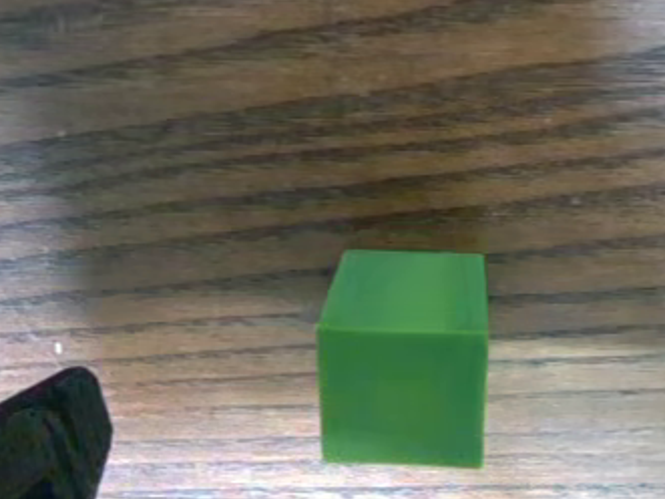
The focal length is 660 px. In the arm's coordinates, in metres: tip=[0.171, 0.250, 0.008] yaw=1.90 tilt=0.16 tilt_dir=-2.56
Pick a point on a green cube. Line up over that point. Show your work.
Green cube: at (406, 351)
Spot straight below the gripper: (422, 410)
Offset right in the picture ≈ -0.003 m
Offset up in the picture ≈ 0.010 m
Picture right, in the arm's axes = (cos(yaw), sin(yaw)) = (cos(1.90), sin(1.90)) = (-0.323, 0.946)
Picture up, in the arm's axes = (-sin(yaw), cos(yaw)) = (-0.946, -0.323)
Move = offset right × picture right + offset up × picture up = -0.003 × (-0.323, 0.946) + 0.010 × (-0.946, -0.323) = (-0.008, -0.006) m
Goal = tip + move = (0.171, 0.250) + (-0.008, -0.006) = (0.163, 0.244) m
Length of the move = √((-0.008)² + (-0.006)²) = 0.010 m
Lined up before the move (within 0.02 m)? 0.010 < 0.02, so yes
